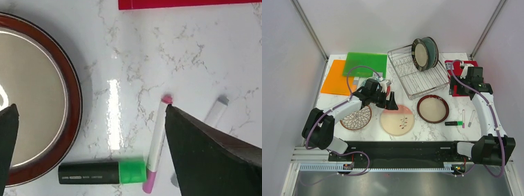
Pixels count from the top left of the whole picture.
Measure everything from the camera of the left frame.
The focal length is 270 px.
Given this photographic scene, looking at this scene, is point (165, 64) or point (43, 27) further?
point (165, 64)

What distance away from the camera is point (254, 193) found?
0.244ft

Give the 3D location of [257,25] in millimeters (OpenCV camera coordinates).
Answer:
(142, -83, 319)

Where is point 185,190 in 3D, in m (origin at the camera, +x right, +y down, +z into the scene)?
(0.023, 0.041, 0.127)

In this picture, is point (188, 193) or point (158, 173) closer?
point (188, 193)

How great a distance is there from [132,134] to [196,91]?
9.1cm

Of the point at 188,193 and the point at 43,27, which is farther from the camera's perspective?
the point at 43,27

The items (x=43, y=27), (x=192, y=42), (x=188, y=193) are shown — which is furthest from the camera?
(x=192, y=42)

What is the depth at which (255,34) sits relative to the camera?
0.322m

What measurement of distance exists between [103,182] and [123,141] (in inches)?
2.14

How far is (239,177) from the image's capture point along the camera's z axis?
81 mm

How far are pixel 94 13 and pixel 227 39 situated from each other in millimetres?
154

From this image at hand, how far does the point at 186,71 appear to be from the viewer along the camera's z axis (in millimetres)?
322

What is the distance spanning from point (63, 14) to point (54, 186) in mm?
212

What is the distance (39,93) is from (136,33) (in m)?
0.131

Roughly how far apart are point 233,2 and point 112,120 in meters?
0.191

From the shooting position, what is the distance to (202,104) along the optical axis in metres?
0.334

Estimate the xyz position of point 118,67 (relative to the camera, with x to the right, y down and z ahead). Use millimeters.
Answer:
(-15, -35, 310)

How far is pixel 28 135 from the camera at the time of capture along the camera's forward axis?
316 millimetres

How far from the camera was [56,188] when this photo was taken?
0.339 meters

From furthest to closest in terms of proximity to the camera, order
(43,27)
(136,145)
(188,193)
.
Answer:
(136,145) > (43,27) > (188,193)

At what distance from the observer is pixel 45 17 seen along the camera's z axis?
0.285 m

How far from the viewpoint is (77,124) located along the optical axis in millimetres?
297
